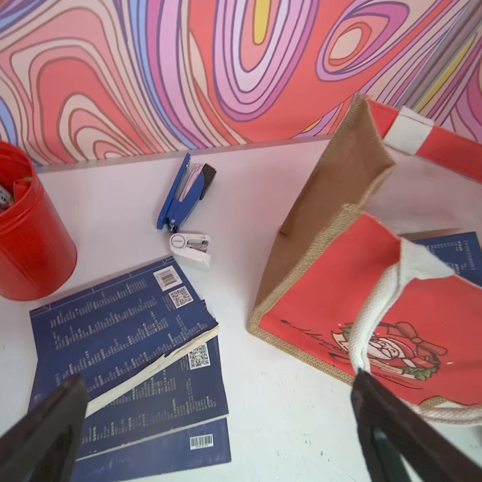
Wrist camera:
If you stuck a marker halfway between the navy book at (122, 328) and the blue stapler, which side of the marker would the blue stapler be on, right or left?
right

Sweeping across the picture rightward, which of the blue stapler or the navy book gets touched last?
the blue stapler

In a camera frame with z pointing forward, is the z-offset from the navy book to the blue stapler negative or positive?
positive

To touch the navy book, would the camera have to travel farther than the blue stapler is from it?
no

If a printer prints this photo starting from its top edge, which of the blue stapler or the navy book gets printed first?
the blue stapler

